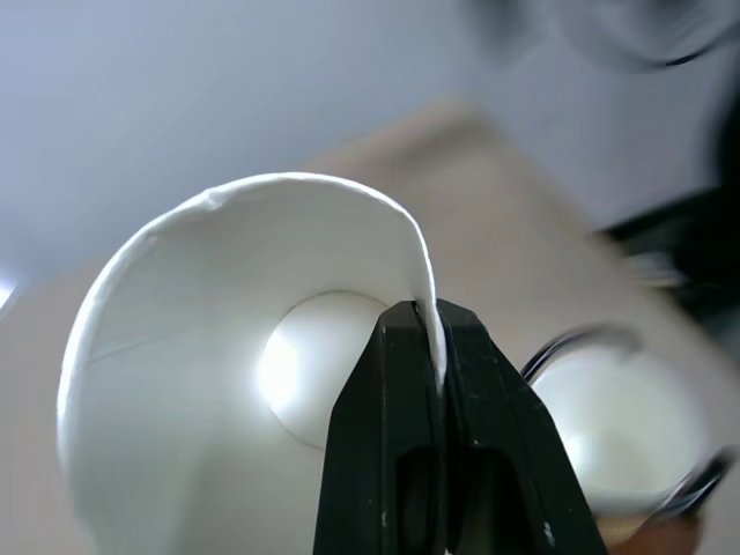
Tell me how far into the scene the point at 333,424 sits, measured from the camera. 6.2cm
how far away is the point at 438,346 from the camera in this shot 7.0cm
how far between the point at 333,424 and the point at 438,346 2.0cm
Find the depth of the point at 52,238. 79.5cm
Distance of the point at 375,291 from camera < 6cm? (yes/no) No
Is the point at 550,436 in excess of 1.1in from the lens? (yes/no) Yes
